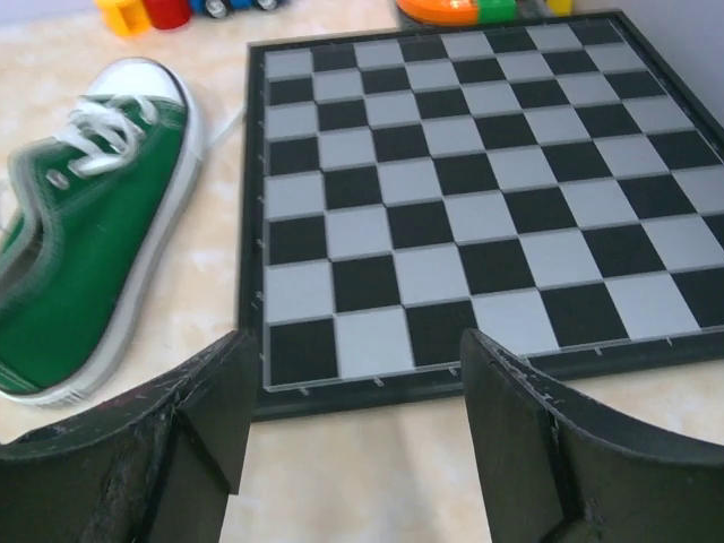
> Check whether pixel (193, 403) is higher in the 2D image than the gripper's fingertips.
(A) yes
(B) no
(B) no
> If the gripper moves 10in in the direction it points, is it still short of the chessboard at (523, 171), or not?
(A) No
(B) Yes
(A) No
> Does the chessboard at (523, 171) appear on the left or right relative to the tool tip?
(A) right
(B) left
(A) right
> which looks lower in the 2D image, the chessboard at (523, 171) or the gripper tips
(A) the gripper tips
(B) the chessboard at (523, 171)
(A) the gripper tips
